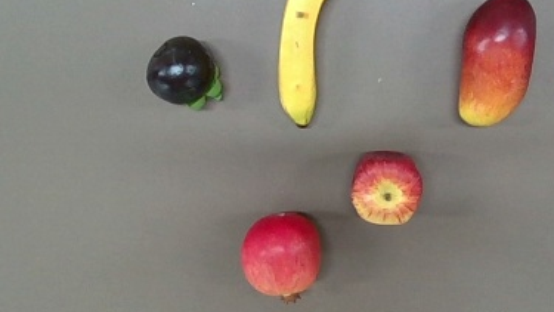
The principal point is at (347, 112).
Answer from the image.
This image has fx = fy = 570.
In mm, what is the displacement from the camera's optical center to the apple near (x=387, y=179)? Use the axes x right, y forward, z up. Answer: 36, 513, -60
